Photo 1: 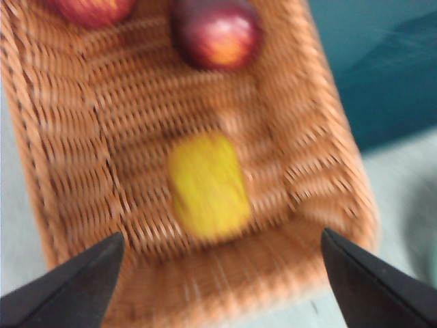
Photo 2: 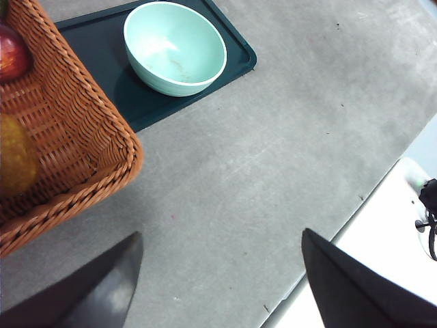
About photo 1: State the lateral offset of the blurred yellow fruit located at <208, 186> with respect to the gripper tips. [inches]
Left by 0.4 inches
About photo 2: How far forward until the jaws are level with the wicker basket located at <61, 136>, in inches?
7.9 inches
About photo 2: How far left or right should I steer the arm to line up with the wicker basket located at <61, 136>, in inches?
Left by 6.5 inches
